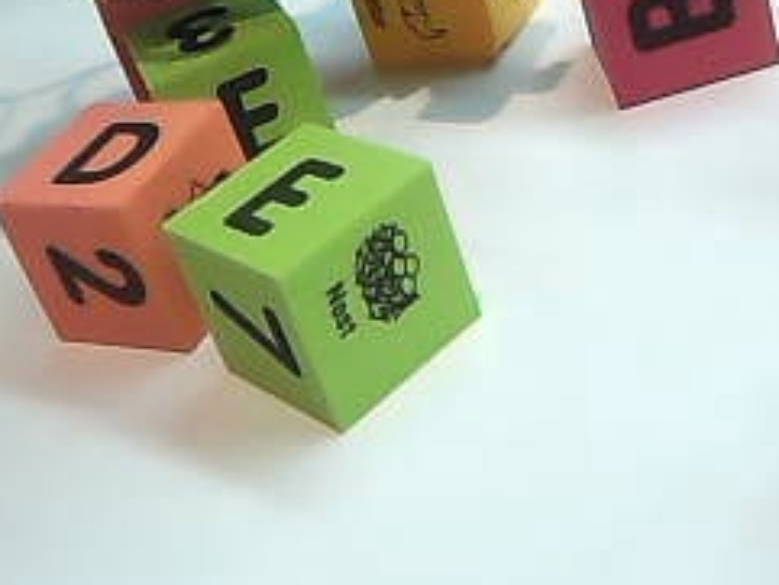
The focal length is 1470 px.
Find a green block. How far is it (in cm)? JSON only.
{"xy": [324, 266], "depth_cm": 34.4}
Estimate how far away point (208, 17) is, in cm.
47.4
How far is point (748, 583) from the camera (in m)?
0.286
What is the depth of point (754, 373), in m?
0.335
